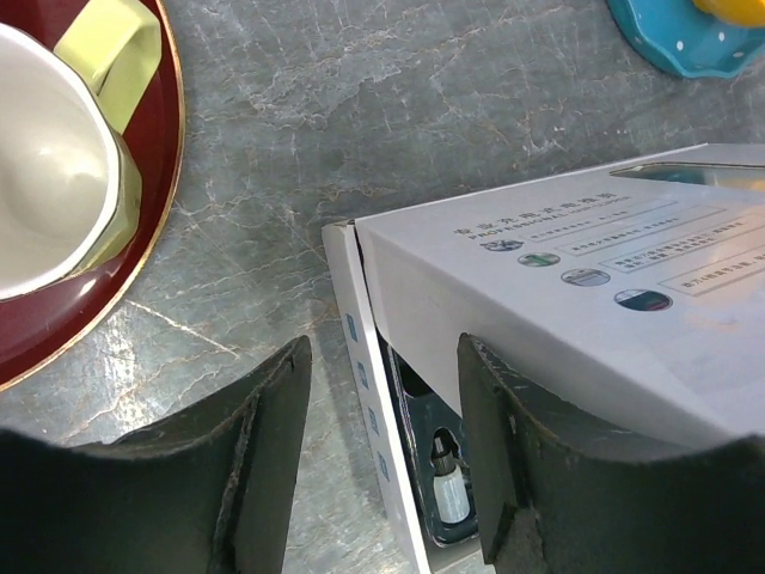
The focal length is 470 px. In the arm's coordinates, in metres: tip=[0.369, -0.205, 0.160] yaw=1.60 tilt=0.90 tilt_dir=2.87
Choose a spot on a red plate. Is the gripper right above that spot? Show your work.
Red plate: pixel (43, 322)
Where the gripper would land: (303, 311)
Gap right in the image: about -0.133 m
Gap up in the image: about 0.000 m
Image right, in the arm's axes = (cos(yaw), sin(yaw)) = (cos(1.60), sin(1.60)) = (-0.029, 1.000)
Image up, in the arm's axes = (-sin(yaw), cos(yaw)) = (-1.000, -0.029)
Move = gap right * image right + gap up * image up = -0.133 * (-0.029, 1.000) + 0.000 * (-1.000, -0.029) = (0.004, -0.133) m
Goal = tip + move = (0.369, -0.205) + (0.004, -0.133) = (0.373, -0.338) m
Length of the move = sqrt(0.004^2 + (-0.133)^2) = 0.133 m
Lined up (within 0.02 m)? 0.133 >= 0.02, so no
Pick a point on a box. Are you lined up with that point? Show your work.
Box: pixel (612, 278)
Where the gripper would land: (303, 311)
Gap right in the image: about 0.064 m
Gap up in the image: about 0.021 m
Image right, in the arm's axes = (cos(yaw), sin(yaw)) = (cos(1.60), sin(1.60)) = (-0.029, 1.000)
Image up, in the arm's axes = (-sin(yaw), cos(yaw)) = (-1.000, -0.029)
Move = gap right * image right + gap up * image up = 0.064 * (-0.029, 1.000) + 0.021 * (-1.000, -0.029) = (-0.023, 0.063) m
Goal = tip + move = (0.369, -0.205) + (-0.023, 0.063) = (0.346, -0.142) m
Length of the move = sqrt((-0.023)^2 + 0.063^2) = 0.067 m
Lined up (within 0.02 m)? 0.067 >= 0.02, so no
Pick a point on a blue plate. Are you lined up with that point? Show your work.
Blue plate: pixel (684, 41)
Where the gripper would land: (303, 311)
Gap right in the image: about 0.302 m
Gap up in the image: about 0.205 m
Image right, in the arm's axes = (cos(yaw), sin(yaw)) = (cos(1.60), sin(1.60)) = (-0.029, 1.000)
Image up, in the arm's axes = (-sin(yaw), cos(yaw)) = (-1.000, -0.029)
Move = gap right * image right + gap up * image up = 0.302 * (-0.029, 1.000) + 0.205 * (-1.000, -0.029) = (-0.214, 0.296) m
Goal = tip + move = (0.369, -0.205) + (-0.214, 0.296) = (0.155, 0.091) m
Length of the move = sqrt((-0.214)^2 + 0.296^2) = 0.365 m
Lined up (within 0.02 m)? 0.365 >= 0.02, so no
